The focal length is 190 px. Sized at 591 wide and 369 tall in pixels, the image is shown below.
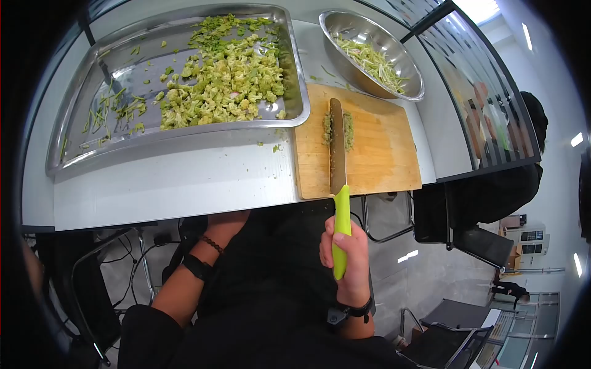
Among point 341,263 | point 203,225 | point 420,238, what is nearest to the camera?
point 341,263

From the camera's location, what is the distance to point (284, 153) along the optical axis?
30.4 cm

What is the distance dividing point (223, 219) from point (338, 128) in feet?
0.968

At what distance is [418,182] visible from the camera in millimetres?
398

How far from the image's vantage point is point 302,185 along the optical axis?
0.950 feet

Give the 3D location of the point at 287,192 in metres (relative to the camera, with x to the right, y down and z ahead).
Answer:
(-0.029, -0.005, 0.297)

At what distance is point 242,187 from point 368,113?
11.52 inches

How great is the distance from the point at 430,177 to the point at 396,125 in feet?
0.714

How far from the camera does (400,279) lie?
1326 mm

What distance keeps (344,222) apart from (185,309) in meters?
0.358

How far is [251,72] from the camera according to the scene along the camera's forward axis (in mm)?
273

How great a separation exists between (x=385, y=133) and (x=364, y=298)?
1.084 feet

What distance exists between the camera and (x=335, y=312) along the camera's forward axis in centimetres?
27.0

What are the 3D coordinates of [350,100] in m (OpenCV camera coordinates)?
(0.091, -0.196, 0.348)

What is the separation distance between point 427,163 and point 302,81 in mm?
438

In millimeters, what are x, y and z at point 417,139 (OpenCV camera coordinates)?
(347, -172, 496)

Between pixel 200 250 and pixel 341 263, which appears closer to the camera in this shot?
pixel 341 263

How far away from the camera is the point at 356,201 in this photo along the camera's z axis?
4.008 ft

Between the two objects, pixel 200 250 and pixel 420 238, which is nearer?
pixel 200 250

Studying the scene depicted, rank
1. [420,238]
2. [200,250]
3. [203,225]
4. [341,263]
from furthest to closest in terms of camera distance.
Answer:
1. [420,238]
2. [203,225]
3. [200,250]
4. [341,263]

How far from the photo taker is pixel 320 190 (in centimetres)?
30.0

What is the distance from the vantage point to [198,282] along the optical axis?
28.8 centimetres
